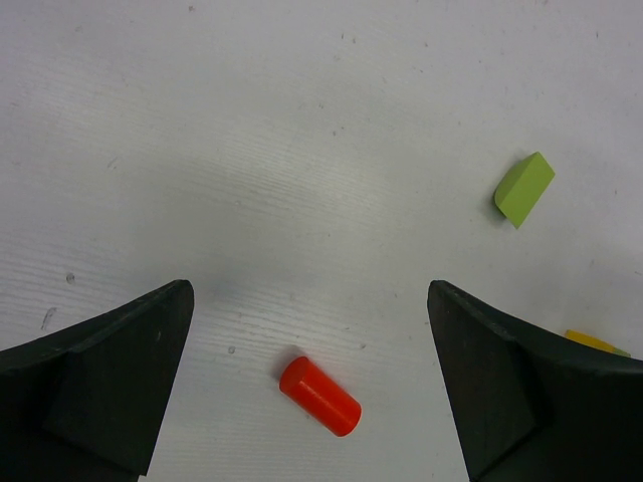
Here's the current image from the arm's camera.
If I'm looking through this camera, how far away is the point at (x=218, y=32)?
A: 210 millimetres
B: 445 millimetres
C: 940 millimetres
A: 210 millimetres
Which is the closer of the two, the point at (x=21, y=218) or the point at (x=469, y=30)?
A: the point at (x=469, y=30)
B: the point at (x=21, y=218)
B: the point at (x=21, y=218)
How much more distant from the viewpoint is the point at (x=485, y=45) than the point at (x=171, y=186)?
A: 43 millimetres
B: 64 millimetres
B: 64 millimetres
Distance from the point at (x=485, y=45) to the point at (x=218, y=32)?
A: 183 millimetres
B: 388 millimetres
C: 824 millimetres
A: 183 millimetres
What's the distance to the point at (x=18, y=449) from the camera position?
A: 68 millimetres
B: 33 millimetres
A: 68 millimetres
